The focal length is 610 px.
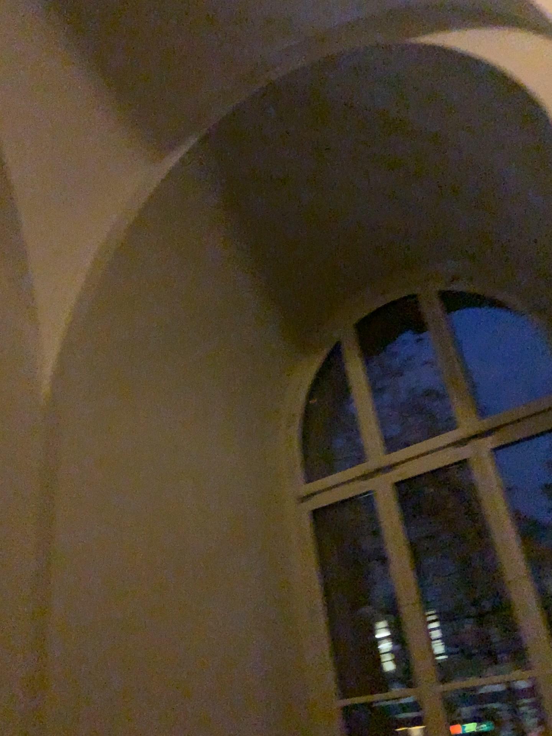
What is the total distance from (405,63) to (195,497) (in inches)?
88.4

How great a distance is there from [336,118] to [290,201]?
0.58 meters

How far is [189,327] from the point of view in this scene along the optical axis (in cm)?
344

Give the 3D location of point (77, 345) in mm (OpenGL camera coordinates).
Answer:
(-971, 76, -3016)

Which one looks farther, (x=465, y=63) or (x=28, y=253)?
(x=28, y=253)

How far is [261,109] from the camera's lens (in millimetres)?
2814

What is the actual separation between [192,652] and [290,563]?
29.9 inches

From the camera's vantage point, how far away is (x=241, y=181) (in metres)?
3.10

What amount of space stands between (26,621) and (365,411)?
191 centimetres

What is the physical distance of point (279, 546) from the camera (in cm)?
342

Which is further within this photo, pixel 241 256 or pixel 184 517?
pixel 241 256

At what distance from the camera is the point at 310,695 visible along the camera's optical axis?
10.1 ft

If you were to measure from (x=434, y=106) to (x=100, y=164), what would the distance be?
1.61 m

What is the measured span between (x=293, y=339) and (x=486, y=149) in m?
1.79

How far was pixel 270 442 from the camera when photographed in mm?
3787

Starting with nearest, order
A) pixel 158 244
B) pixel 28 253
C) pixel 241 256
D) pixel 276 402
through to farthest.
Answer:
pixel 28 253 → pixel 158 244 → pixel 241 256 → pixel 276 402

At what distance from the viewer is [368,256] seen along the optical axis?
3.56 m

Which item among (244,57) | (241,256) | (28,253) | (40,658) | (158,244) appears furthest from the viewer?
(241,256)

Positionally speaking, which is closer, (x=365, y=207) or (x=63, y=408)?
(x=63, y=408)

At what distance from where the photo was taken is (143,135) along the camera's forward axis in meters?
3.00

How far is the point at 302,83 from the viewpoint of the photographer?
2.65 metres

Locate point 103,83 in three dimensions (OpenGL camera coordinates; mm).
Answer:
(-784, 1270, -2805)

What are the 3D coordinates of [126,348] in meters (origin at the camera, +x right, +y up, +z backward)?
(-0.78, 0.07, -3.20)
